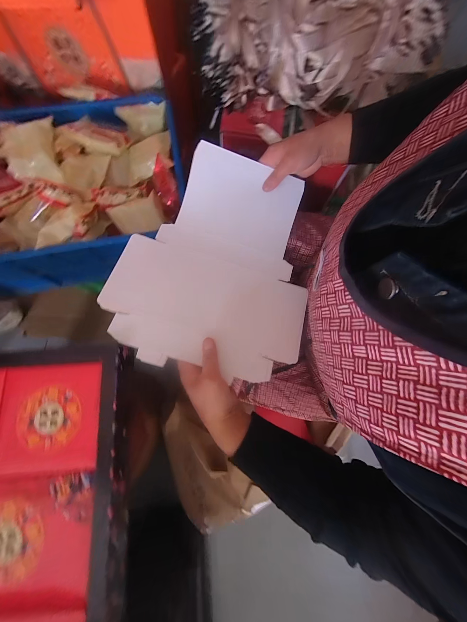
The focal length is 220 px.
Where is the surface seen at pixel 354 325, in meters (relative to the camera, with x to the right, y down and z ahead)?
(0.099, 0.012, 0.178)

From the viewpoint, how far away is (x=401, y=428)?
139 millimetres

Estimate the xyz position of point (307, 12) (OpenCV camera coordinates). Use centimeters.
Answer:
(12.1, -48.9, 35.4)

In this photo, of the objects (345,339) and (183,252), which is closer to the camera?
(345,339)

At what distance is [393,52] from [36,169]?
0.69 m

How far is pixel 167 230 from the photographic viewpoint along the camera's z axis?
36.4cm

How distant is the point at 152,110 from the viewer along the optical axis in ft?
1.55

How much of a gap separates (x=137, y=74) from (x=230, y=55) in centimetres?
24.5

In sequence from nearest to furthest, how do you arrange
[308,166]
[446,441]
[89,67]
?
1. [446,441]
2. [308,166]
3. [89,67]

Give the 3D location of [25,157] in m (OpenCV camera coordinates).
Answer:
(-0.418, -0.310, 0.435)

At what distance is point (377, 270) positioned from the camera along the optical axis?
0.17 m

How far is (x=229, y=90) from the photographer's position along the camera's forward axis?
404 mm

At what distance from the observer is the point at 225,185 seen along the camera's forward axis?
38.2 centimetres

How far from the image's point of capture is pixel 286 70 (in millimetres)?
388

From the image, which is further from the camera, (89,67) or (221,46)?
(89,67)

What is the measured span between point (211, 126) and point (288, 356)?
1.810 feet

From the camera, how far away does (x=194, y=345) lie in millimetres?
312

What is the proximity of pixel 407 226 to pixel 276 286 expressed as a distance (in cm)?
21.1

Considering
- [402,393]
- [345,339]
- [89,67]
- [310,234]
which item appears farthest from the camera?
[89,67]

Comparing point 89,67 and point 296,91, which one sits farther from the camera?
point 89,67

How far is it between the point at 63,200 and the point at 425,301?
1.870 ft

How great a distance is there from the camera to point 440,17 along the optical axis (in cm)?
37.2

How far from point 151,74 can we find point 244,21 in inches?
9.59
